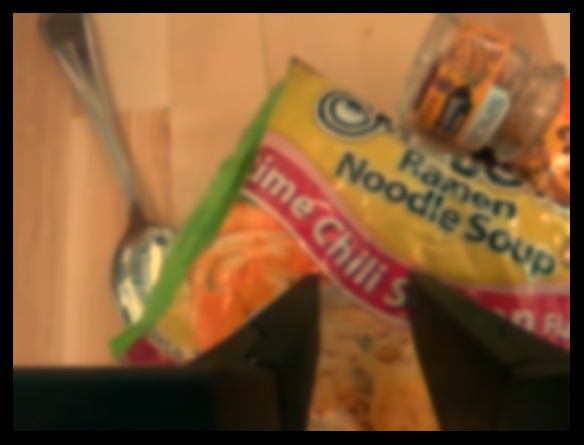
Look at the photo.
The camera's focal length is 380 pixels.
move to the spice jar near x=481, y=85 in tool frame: 39 millimetres to the right; 57 millimetres up; 39 millimetres forward
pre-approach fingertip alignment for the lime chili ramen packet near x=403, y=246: 9 millimetres to the right; 14 millimetres up
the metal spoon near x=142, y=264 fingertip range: 90 millimetres
